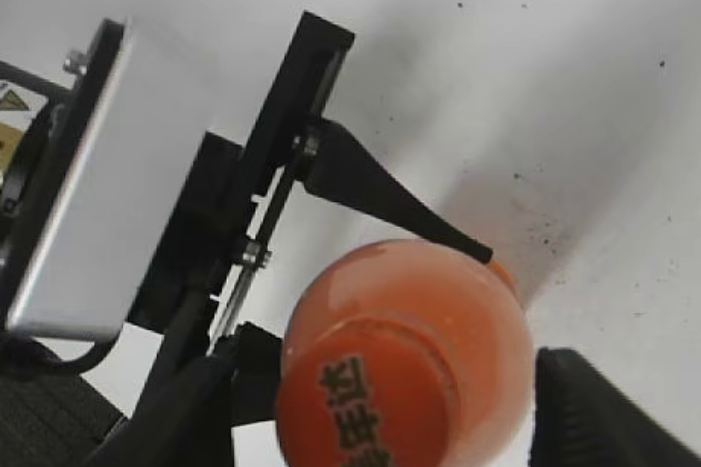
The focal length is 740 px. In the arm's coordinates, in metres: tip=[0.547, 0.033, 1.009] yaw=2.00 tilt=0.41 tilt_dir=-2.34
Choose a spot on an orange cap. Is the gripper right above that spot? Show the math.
Orange cap: at (365, 403)
Going straight down, the gripper lands at: (384, 411)
Error right in the image ≈ -0.003 m
Error up in the image ≈ 0.001 m
Image right, in the arm's axes = (cos(yaw), sin(yaw)) = (cos(2.00), sin(2.00)) = (-0.416, 0.909)
Image up, in the arm's axes = (-sin(yaw), cos(yaw)) = (-0.909, -0.416)
Move = error right × image right + error up × image up = -0.003 × (-0.416, 0.909) + 0.001 × (-0.909, -0.416) = (0.000, -0.003) m
Target = tip + move = (0.547, 0.033) + (0.000, -0.003) = (0.547, 0.030) m
Distance to move = √(0.000² + (-0.003)²) = 0.003 m
Lined up (within 0.02 m)? 0.003 < 0.02, so yes
